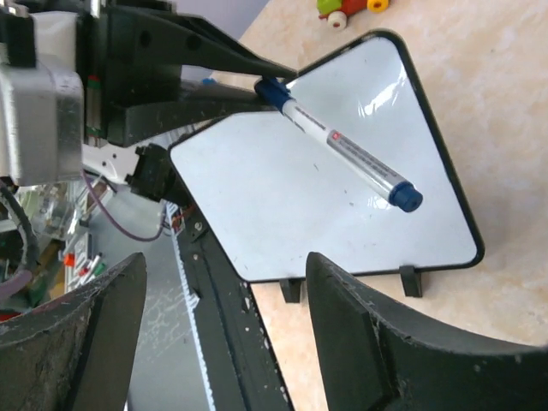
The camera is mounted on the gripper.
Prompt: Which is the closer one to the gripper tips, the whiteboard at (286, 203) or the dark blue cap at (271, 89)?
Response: the dark blue cap

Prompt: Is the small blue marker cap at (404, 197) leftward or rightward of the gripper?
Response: right

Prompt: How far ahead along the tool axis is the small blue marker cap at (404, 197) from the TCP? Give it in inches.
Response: about 0.4 inches

